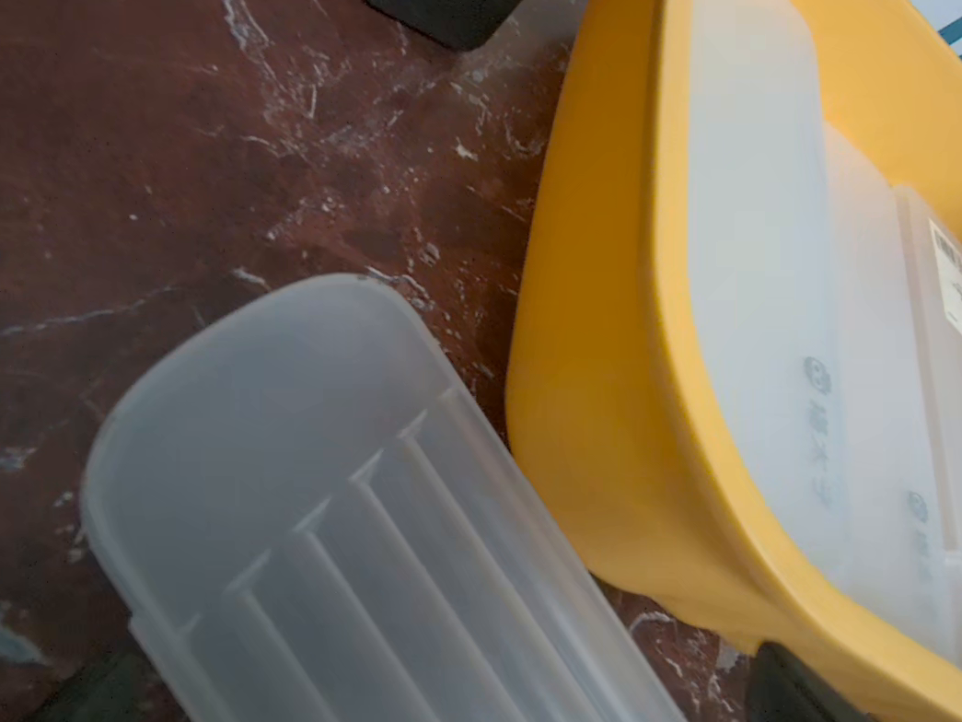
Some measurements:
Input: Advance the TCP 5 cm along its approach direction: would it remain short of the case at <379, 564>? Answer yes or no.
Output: no
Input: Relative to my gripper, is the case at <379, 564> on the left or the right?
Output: left
